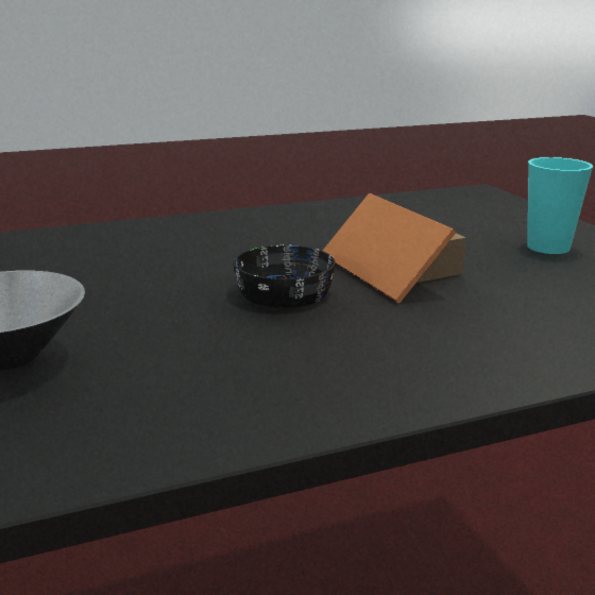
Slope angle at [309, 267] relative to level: 73 degrees
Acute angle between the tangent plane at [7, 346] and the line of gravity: 40 degrees
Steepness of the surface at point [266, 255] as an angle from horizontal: 83 degrees
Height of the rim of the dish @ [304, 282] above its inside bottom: 34 millimeters
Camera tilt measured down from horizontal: 22 degrees
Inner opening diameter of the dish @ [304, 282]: 108 millimeters
